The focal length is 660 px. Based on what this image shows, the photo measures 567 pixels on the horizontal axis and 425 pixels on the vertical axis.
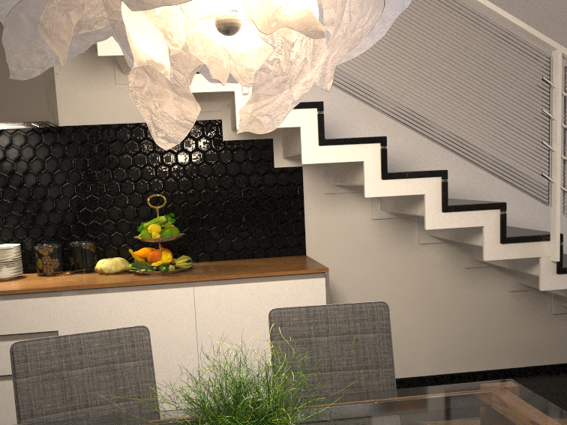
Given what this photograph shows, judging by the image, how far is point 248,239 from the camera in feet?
13.0

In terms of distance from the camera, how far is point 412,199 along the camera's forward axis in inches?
138

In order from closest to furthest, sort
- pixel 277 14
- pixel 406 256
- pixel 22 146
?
pixel 277 14 < pixel 22 146 < pixel 406 256

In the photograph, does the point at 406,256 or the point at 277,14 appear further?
the point at 406,256

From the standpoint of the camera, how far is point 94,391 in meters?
2.02

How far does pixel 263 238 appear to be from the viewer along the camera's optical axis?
3.97 metres

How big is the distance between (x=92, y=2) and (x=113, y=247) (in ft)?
8.49

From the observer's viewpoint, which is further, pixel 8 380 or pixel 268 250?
pixel 268 250

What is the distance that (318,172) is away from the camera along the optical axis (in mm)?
4027

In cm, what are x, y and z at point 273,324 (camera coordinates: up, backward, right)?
(-39, -228, -3)

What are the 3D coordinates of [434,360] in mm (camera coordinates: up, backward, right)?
(-947, -4206, 964)

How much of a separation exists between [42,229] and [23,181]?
0.29 m

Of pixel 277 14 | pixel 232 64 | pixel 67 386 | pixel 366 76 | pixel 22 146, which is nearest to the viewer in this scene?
pixel 277 14

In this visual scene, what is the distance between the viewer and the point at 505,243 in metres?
3.27

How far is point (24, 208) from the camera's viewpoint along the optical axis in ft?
12.3

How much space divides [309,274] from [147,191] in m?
1.10

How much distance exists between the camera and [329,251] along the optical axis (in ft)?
13.3

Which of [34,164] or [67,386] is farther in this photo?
[34,164]

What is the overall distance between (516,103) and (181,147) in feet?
5.95

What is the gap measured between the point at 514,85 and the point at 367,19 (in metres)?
2.12

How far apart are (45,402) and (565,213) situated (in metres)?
2.52

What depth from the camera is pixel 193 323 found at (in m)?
3.33

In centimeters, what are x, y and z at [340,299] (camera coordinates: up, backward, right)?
(-54, -409, 35)
